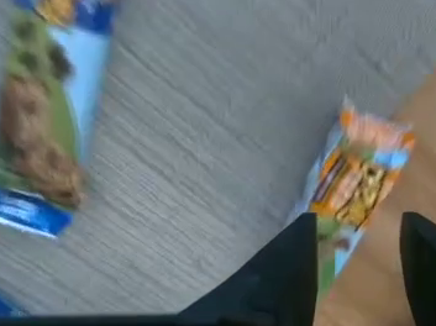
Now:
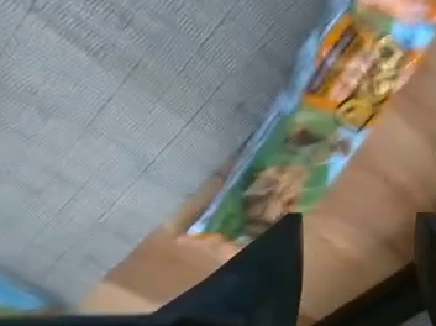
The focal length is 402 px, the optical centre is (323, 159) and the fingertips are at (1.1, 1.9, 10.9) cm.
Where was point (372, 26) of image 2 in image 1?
[357, 155]
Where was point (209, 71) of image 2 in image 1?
[244, 187]
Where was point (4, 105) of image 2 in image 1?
[106, 216]
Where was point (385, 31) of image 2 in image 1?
[368, 157]
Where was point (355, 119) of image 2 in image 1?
[351, 221]
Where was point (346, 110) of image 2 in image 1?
[343, 215]
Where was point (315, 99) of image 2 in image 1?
[320, 207]
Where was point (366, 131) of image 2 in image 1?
[361, 231]
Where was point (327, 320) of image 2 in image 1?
out of view
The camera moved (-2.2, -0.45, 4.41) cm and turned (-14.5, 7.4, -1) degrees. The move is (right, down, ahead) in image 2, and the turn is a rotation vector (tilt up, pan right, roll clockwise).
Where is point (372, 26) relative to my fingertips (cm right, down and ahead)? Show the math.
Same point in image 1: (357, 155)
Lens distortion: small
Without the rotation = (357, 155) rotated by (14.5, -7.4, 1) degrees = (306, 51)
Disparity in x = 306 - 372 = -66 px
Pixels from centre = 306 - 323 = -17 px
Depth = (focal length * move right - pixels from centre * move ahead) / disparity = (402 * (-2.2) - (-17) * 4.41) / (-66) = (-884.4 - (-74.97)) / (-66) = -809.43 / (-66) = 12.3 cm
Right of the camera = (x - centre x) * depth / focal length = (372 - 323) * 12.3 / 402 = 1.5 cm
Down from the camera = (y - centre y) * depth / focal length = (26 - 159) * 12.3 / 402 = -4.1 cm
Offset = (right, down, depth) - fingertips = (1.5, -4.1, 12.3) - (1.1, 1.9, 10.9) = (0.4, -6.0, 1.4) cm
Is that point where the fingertips would close? no
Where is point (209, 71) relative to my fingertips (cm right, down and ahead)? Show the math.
Same point in image 1: (244, 187)
Lens distortion: small
Without the rotation = (244, 187) rotated by (14.5, -7.4, 1) degrees = (187, 81)
Disparity in x = 187 - 209 = -22 px
Pixels from centre = 187 - 323 = -136 px
Depth = (focal length * move right - pixels from centre * move ahead) / disparity = (402 * (-2.2) - (-136) * 4.41) / (-22) = (-884.4 - (-599.76)) / (-22) = -284.64 / (-22) = 12.9 cm
Right of the camera = (x - centre x) * depth / focal length = (209 - 323) * 12.9 / 402 = -3.7 cm
Down from the camera = (y - centre y) * depth / focal length = (71 - 159) * 12.9 / 402 = -2.8 cm
Offset = (right, down, depth) - fingertips = (-3.7, -2.8, 12.9) - (1.1, 1.9, 10.9) = (-4.8, -4.7, 2.0) cm
Is that point where the fingertips would close? no
